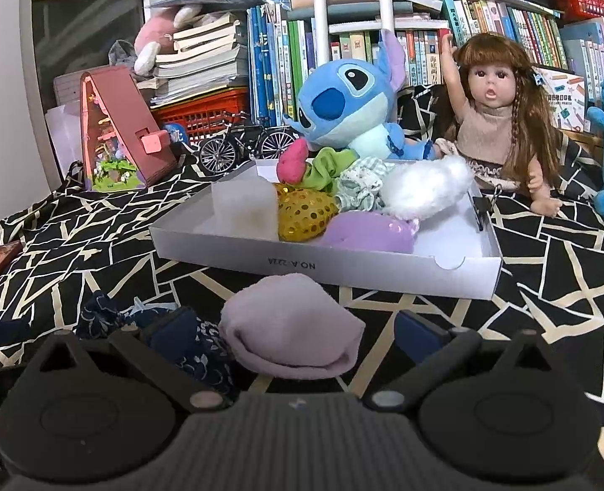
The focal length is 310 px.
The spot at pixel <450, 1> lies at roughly 35.2 cm from the camera.
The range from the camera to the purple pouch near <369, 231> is 22.8 cm.
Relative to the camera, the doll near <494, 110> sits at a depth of 31.9 cm.
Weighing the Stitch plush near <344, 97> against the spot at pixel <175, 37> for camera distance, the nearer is the Stitch plush near <344, 97>.
